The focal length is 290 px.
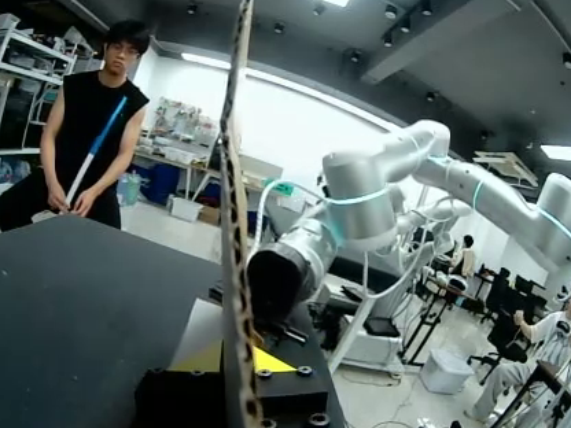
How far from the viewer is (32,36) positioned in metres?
1.694

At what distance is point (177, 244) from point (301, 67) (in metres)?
3.348

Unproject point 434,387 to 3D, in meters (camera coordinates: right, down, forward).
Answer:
(1.207, 1.253, 1.710)

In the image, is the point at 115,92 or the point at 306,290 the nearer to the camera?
the point at 306,290

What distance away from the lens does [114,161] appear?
112.2 cm

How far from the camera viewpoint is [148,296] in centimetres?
43.0

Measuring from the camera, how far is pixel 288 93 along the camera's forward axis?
4.800 m

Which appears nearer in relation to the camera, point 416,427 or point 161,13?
point 416,427

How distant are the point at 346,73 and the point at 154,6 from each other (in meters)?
3.499

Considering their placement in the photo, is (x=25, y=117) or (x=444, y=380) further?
(x=25, y=117)

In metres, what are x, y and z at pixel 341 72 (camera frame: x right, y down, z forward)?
(0.996, -2.340, 4.354)

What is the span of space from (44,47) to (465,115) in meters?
6.505

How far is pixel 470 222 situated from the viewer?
16.894 ft

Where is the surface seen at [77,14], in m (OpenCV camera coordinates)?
(-2.981, -3.287, 2.837)

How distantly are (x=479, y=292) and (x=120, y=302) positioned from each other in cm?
672.7

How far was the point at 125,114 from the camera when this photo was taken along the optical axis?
1.114 meters

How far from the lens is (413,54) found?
2.865m

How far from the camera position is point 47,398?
0.162m

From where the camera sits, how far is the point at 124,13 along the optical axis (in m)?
3.277

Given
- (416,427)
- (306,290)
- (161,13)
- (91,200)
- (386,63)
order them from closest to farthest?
(306,290) < (91,200) < (416,427) < (386,63) < (161,13)

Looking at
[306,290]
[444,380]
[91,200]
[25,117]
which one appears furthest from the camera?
[25,117]

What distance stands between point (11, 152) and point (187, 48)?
130.73 inches

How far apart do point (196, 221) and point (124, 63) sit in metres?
3.240
